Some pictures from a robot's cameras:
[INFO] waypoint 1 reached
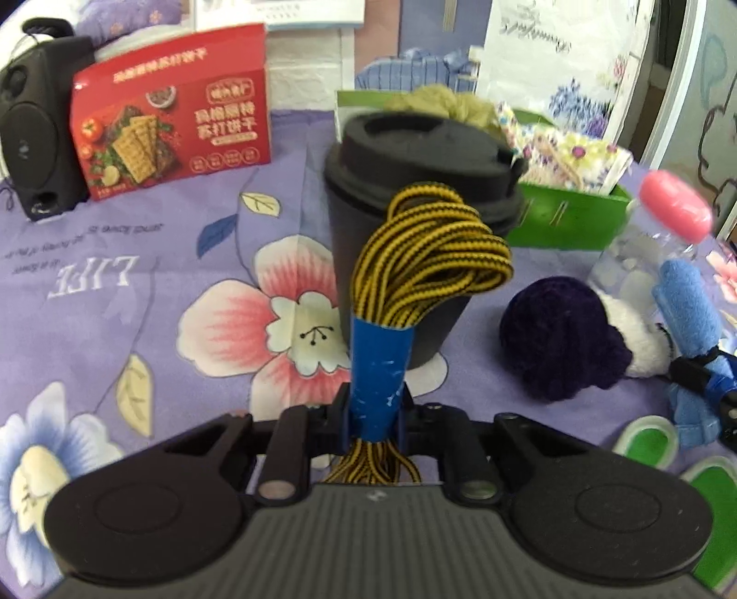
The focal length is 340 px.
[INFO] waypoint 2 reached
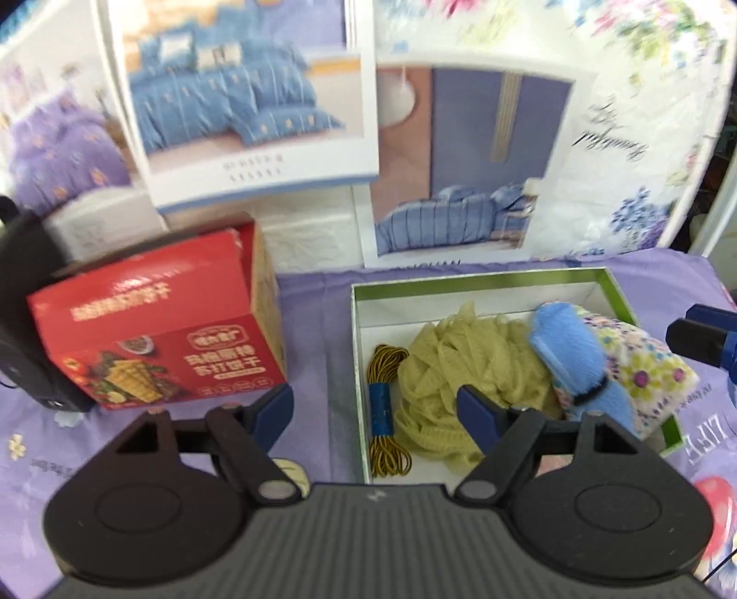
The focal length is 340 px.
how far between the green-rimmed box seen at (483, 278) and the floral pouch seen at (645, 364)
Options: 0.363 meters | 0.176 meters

0.176 meters

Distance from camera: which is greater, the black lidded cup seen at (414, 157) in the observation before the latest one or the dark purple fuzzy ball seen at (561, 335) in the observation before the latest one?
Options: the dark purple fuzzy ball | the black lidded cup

the dark purple fuzzy ball

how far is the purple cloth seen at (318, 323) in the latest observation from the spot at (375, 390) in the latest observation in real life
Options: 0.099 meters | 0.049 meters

0.099 meters

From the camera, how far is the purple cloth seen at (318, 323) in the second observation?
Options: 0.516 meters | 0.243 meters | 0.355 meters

0.355 meters

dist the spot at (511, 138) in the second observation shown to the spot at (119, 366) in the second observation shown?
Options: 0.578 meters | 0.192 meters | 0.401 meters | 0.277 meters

0.401 meters

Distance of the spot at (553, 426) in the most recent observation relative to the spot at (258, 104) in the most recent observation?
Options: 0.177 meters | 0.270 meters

0.270 meters

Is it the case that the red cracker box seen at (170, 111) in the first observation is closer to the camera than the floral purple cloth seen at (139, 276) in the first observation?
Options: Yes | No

No

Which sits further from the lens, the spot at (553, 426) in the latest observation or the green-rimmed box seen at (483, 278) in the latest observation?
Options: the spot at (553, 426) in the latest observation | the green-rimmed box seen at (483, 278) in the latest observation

the green-rimmed box seen at (483, 278) in the latest observation

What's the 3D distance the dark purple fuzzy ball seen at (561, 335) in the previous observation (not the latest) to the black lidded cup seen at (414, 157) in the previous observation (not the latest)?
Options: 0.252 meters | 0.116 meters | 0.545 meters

0.116 meters

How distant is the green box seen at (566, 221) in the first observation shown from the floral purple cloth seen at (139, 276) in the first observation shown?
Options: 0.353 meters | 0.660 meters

0.353 meters

